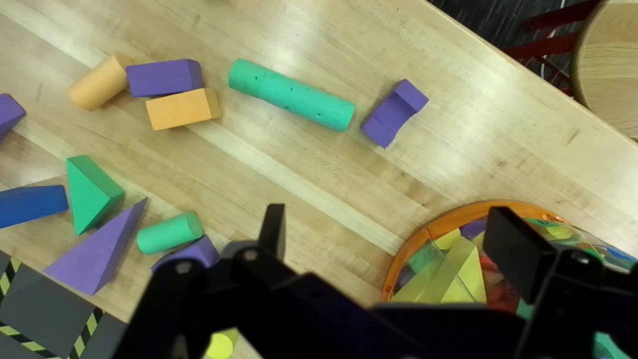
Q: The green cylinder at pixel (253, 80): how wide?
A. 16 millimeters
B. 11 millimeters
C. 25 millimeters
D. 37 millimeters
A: D.
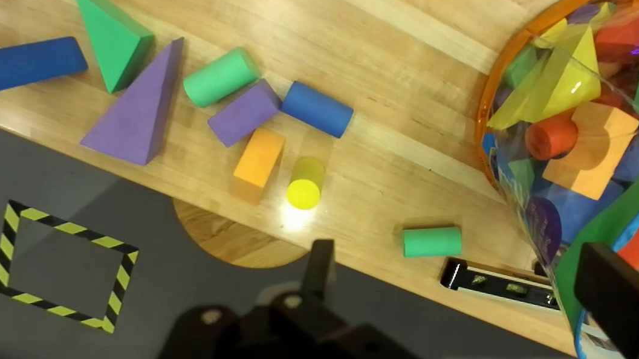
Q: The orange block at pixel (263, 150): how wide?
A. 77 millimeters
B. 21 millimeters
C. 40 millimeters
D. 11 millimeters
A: C.
